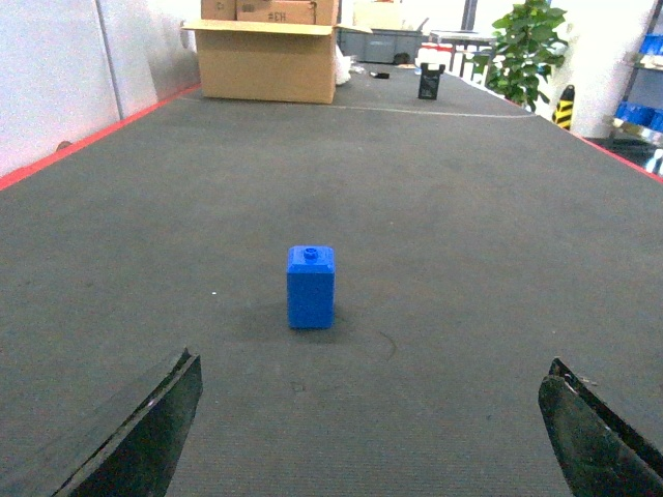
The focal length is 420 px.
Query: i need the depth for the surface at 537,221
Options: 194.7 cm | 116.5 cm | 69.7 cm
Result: 69.7 cm
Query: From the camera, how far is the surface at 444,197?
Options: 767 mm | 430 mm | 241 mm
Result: 767 mm
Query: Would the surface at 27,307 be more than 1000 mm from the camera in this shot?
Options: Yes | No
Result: No
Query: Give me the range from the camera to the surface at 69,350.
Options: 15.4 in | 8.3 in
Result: 15.4 in
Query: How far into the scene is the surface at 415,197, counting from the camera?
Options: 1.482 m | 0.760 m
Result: 0.760 m
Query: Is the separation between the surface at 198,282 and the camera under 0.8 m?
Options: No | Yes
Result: Yes
